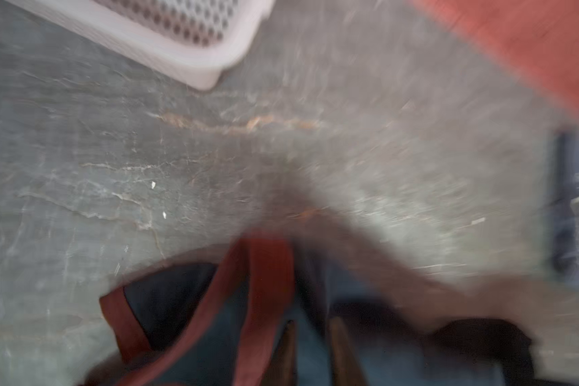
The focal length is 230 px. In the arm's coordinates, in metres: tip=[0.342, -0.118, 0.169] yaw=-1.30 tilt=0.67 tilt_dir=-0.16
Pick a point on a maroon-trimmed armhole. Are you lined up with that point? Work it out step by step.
Maroon-trimmed armhole: at (132, 340)
Where the gripper would land if lowered vertically: (264, 272)
Error right in the image ≈ -0.111 m
Error up in the image ≈ -0.044 m
Image right, in the arm's axes = (cos(yaw), sin(yaw)) = (cos(-1.30), sin(-1.30)) = (0.267, -0.964)
Image up, in the arm's axes = (-sin(yaw), cos(yaw)) = (0.964, 0.267)
Move = error right × image right + error up × image up = -0.111 × (0.267, -0.964) + (-0.044) × (0.964, 0.267) = (-0.072, 0.095) m
Target = tip + move = (0.342, -0.118) + (-0.072, 0.095) = (0.270, -0.023) m
Distance to move = √((-0.072)² + 0.095²) = 0.119 m
Lined up (within 0.02 m)? 0.119 ≥ 0.02, so no
